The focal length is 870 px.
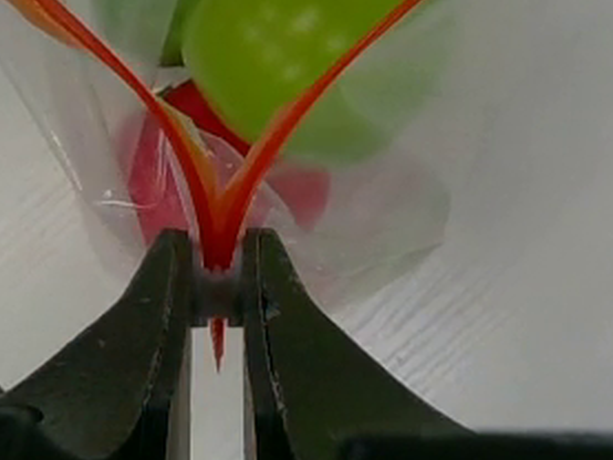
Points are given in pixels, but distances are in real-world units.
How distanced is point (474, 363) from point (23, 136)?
0.690 ft

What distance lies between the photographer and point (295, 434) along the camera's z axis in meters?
0.070

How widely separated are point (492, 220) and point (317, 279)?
0.253 ft

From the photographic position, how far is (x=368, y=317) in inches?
14.55

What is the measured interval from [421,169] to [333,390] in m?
0.288

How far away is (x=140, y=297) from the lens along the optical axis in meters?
0.110

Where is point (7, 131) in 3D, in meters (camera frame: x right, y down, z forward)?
(-0.125, -0.041, 0.351)

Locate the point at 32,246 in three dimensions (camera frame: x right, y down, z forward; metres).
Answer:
(-0.114, 0.007, 0.357)

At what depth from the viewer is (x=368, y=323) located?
0.370 metres

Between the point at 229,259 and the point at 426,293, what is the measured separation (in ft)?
0.815

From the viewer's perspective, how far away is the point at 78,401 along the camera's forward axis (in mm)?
79

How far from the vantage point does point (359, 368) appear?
0.091 meters

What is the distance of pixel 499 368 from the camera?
0.376 meters

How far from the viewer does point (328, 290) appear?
14.47 inches

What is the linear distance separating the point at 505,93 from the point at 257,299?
0.278 m

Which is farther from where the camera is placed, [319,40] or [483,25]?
[483,25]

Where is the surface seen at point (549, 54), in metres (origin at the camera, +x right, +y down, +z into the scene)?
(0.102, -0.074, 0.365)

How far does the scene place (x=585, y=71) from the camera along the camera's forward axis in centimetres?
36.7

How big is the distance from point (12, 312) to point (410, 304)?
166mm

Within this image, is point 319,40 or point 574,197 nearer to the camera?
point 319,40

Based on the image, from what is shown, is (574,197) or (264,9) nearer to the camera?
(264,9)
